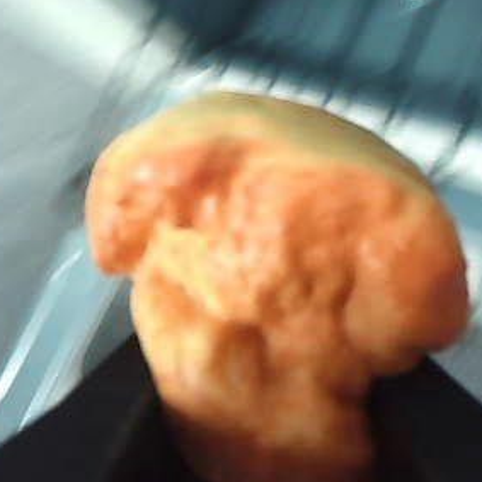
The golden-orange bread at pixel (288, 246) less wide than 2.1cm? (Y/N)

N.

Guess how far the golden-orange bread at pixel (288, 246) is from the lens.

8.4cm.

